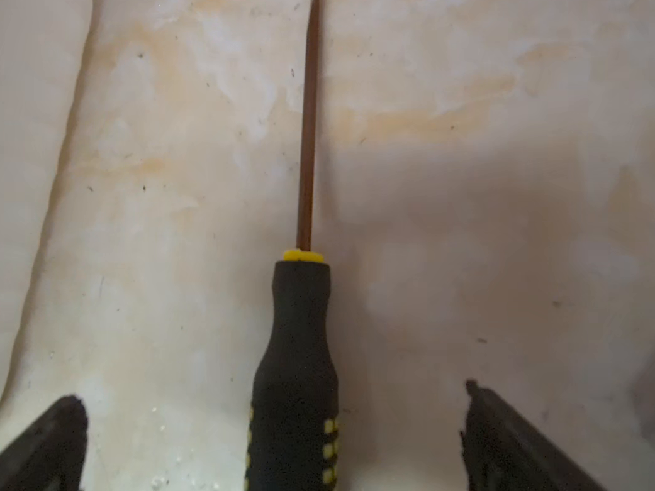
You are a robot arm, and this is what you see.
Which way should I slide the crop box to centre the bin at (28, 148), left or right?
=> left
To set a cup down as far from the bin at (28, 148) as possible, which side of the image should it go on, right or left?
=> right
